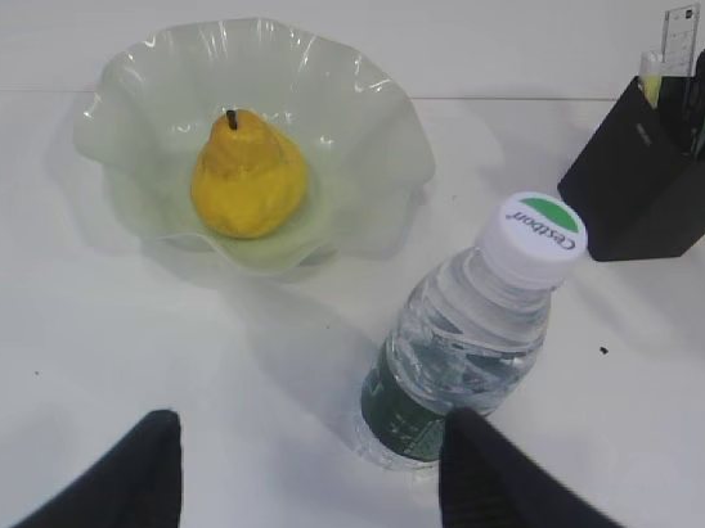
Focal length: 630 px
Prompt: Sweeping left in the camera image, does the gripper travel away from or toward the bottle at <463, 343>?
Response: away from

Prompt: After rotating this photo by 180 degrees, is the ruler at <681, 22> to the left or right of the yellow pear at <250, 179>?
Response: left

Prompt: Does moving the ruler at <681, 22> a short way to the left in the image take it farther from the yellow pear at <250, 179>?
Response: no

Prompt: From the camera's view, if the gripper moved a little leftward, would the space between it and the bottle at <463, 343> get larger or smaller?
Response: larger

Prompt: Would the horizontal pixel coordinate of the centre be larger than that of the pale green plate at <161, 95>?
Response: yes

